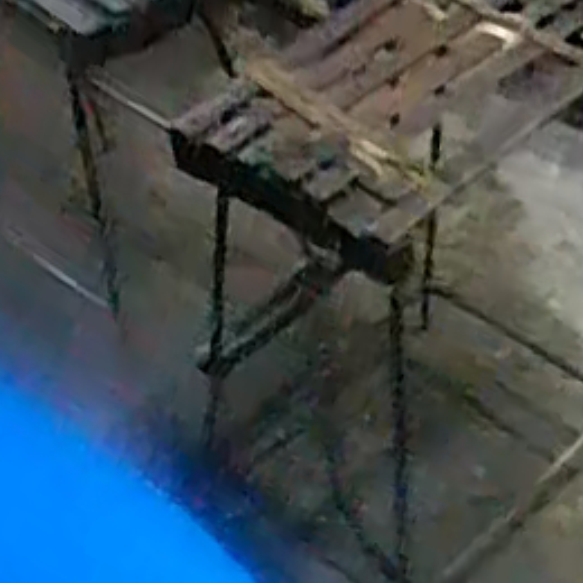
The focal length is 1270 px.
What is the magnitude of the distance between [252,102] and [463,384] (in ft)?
2.584

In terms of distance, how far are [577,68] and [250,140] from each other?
31.0 cm

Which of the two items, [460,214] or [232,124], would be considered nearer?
[232,124]

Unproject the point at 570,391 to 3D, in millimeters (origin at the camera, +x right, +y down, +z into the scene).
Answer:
(389, 138, 1749)

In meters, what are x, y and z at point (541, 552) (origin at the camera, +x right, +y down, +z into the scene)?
(0.328, 0.342, 1.633)

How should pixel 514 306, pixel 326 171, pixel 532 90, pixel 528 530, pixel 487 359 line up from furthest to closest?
pixel 514 306 → pixel 487 359 → pixel 528 530 → pixel 532 90 → pixel 326 171

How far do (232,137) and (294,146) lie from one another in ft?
0.193

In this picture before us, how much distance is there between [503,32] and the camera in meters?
1.209

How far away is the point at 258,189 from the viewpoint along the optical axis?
1.161 meters

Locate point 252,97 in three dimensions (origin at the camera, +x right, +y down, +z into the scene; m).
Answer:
(-0.035, -0.178, 1.188)

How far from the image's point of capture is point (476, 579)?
5.436ft

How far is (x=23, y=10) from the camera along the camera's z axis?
1.483m

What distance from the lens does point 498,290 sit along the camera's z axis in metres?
2.017

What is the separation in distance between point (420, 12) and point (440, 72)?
0.067 metres

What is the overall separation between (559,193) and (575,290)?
20.2 cm

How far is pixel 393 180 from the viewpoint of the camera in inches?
42.17

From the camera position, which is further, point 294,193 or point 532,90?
point 532,90

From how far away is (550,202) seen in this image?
6.910 ft

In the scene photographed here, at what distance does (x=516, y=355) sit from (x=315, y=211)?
744 millimetres

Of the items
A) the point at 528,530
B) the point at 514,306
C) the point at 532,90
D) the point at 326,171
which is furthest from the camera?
the point at 514,306

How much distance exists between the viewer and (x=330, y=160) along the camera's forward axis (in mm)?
1090

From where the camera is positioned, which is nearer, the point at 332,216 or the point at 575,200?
the point at 332,216

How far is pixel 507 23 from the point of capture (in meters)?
1.196
